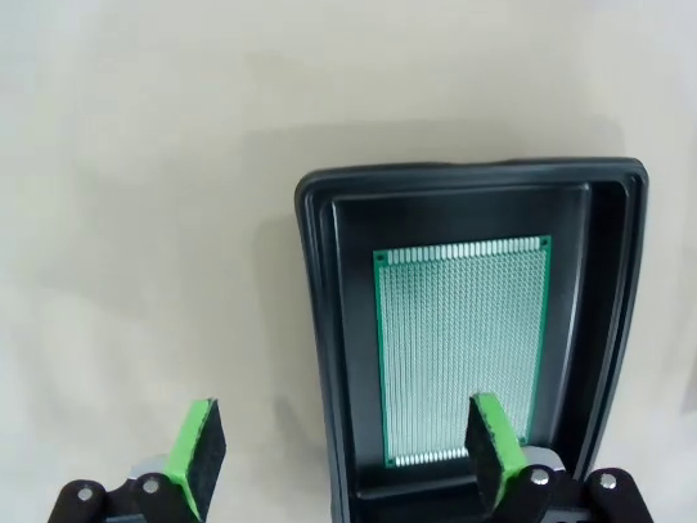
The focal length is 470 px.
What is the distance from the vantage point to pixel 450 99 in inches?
6.80

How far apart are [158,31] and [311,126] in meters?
0.074

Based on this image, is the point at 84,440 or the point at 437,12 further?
the point at 84,440

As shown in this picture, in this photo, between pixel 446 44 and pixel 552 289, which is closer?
pixel 446 44

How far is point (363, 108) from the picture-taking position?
17.2 centimetres

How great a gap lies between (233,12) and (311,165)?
6.9 centimetres

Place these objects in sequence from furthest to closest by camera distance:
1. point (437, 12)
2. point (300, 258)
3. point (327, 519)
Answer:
point (327, 519)
point (300, 258)
point (437, 12)

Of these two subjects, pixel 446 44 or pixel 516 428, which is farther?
pixel 516 428

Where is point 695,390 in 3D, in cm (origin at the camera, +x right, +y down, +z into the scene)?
(23.1, 8.5, 23.8)

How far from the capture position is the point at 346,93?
0.557 ft

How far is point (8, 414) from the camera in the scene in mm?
211

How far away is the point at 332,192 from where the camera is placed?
152 mm

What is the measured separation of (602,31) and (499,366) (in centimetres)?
16.5

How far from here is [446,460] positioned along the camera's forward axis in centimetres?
23.2

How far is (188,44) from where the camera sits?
0.159m

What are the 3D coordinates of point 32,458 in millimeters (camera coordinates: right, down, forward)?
(-197, 123, 222)

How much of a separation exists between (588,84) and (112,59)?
20.0cm

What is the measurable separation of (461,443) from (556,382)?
6.0 cm

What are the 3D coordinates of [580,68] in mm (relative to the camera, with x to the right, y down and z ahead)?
(100, -83, 170)

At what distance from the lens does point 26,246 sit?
7.07 inches

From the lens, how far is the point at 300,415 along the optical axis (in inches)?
8.56

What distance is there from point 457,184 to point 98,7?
0.159m

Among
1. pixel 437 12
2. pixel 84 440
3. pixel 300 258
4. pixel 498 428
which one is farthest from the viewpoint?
pixel 84 440
